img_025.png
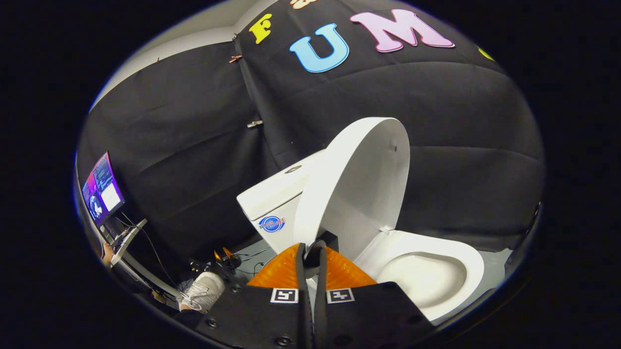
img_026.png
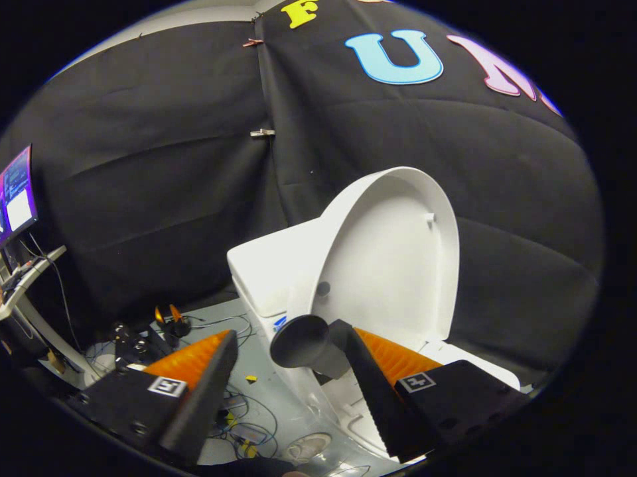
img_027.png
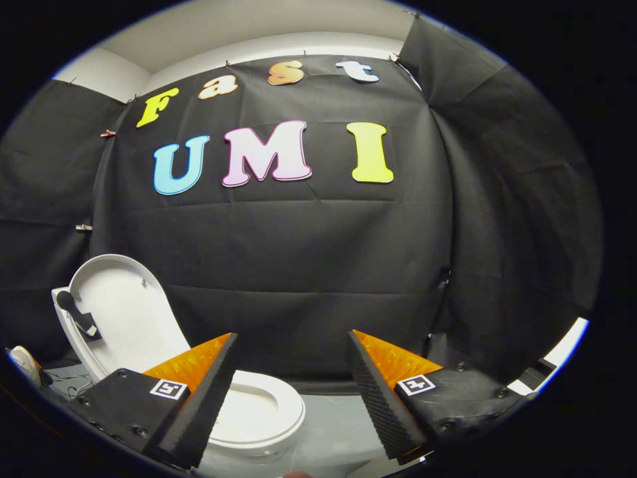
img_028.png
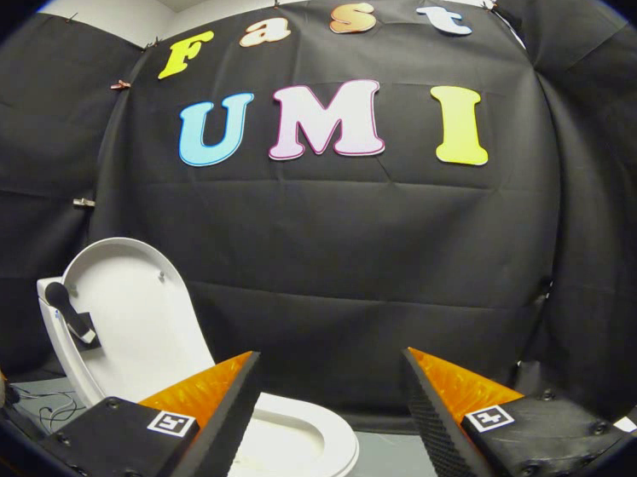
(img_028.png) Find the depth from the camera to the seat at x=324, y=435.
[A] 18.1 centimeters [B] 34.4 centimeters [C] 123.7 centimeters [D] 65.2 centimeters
B
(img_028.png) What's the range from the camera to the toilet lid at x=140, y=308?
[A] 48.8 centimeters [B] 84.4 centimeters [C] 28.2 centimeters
A
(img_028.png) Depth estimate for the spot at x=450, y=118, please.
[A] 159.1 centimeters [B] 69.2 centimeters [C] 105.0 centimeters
B
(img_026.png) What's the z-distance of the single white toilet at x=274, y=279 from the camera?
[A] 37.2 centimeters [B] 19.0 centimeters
B
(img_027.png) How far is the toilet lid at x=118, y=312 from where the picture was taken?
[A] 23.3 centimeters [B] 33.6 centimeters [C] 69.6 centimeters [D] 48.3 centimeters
B
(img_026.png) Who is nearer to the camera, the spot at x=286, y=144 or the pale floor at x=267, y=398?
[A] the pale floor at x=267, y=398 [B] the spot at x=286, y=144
A
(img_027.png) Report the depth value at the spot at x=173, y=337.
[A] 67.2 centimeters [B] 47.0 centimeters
B
